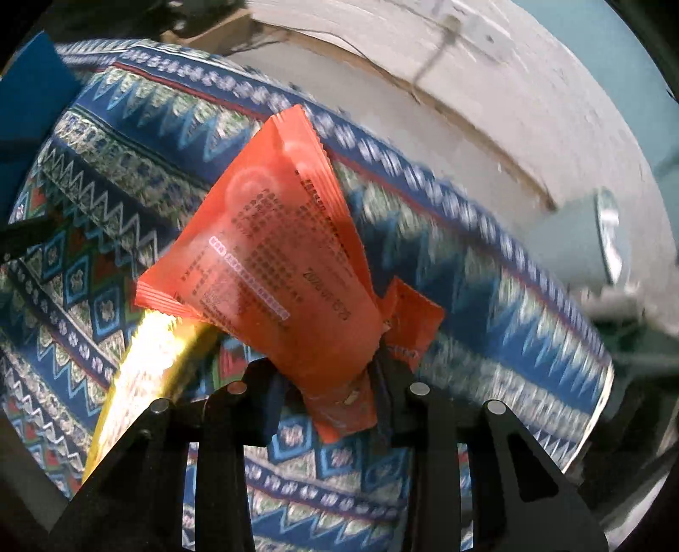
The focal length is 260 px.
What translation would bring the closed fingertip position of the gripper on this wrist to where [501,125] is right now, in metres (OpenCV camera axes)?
(0.432, -0.410, 0.343)

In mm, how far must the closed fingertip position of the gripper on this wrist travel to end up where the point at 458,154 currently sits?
639

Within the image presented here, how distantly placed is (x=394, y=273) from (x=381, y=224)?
2.3 centimetres

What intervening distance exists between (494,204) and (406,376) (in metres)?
0.654

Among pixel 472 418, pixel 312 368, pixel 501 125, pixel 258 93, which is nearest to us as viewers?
pixel 472 418

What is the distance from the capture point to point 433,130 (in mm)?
555

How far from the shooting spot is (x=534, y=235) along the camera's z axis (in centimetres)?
53.4

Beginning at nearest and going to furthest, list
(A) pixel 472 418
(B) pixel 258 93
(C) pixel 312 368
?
(A) pixel 472 418, (C) pixel 312 368, (B) pixel 258 93

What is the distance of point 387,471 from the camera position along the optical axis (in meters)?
0.125

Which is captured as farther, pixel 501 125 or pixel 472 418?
pixel 501 125

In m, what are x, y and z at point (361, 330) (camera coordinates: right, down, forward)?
(0.012, 0.020, 0.091)

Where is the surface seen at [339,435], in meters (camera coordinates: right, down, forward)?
(0.005, 0.080, 0.113)

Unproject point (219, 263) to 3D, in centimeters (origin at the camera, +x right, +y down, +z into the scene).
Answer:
(-3.4, -0.3, 7.7)

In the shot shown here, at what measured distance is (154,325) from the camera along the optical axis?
99 millimetres

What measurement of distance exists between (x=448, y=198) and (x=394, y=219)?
0.031m

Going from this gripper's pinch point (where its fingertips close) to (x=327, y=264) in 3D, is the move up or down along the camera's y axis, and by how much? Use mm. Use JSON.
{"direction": "up", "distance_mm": 40}

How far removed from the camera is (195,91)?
0.372 ft

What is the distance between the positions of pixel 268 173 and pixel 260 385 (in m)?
0.069

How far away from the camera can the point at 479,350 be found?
0.405 feet

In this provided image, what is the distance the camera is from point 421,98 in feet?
1.804

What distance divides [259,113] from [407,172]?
0.081 meters

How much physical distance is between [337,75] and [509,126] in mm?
463

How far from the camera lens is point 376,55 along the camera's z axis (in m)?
0.499

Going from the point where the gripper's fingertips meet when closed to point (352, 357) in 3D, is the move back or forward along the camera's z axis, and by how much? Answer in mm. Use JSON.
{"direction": "back", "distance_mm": 38}

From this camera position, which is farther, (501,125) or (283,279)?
(501,125)

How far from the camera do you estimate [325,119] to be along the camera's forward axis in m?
0.113

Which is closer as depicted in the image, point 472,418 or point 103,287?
point 472,418
